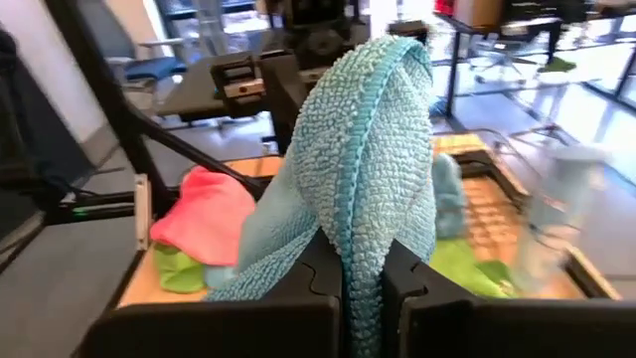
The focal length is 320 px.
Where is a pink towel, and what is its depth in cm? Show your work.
Position in the image: (202, 223)
Endpoints: (188, 255), (226, 176)
Span in pixels = √((226 - 188)² + (255 - 176)²) = 88 px
True span ≈ 16.7 cm
Depth = focal length × true span / span in pixels = 320 × 16.7 / 88 = 60.7 cm
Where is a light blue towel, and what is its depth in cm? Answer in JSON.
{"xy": [352, 185], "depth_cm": 8.0}
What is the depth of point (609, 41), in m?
3.24
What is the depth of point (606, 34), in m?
3.22
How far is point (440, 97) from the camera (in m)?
2.98
